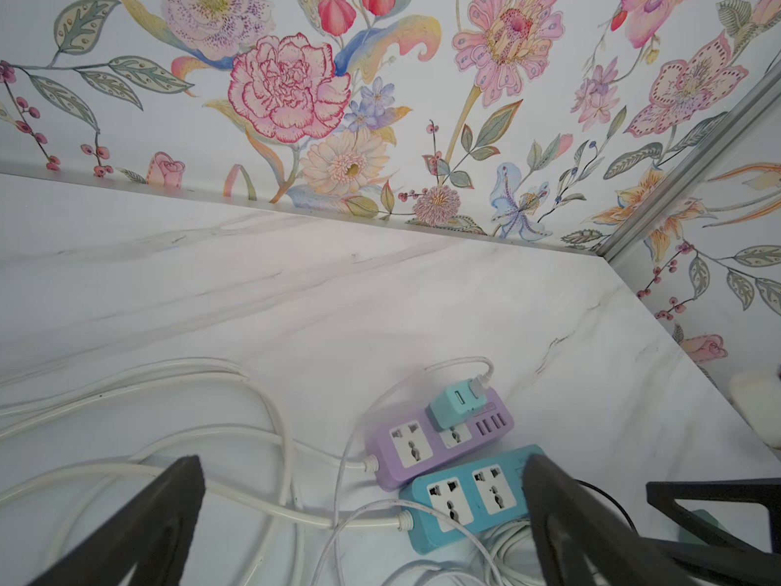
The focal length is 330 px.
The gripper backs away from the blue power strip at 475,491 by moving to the left.
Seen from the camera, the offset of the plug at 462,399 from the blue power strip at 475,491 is 0.8 centimetres to the left, 7.3 centimetres up and 1.0 centimetres forward.
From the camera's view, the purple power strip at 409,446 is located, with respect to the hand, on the right.
